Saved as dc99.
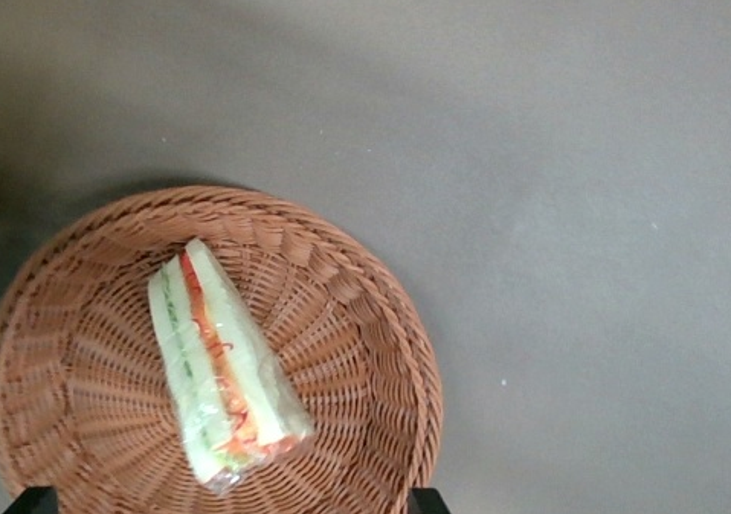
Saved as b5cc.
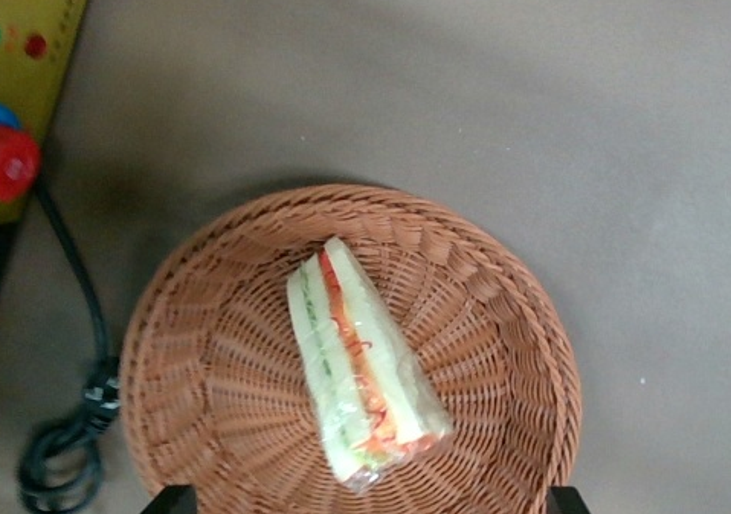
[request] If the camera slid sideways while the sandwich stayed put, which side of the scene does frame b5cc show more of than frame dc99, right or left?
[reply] left
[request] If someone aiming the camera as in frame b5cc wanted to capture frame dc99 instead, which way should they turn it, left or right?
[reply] right
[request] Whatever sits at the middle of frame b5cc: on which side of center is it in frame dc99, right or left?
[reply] left
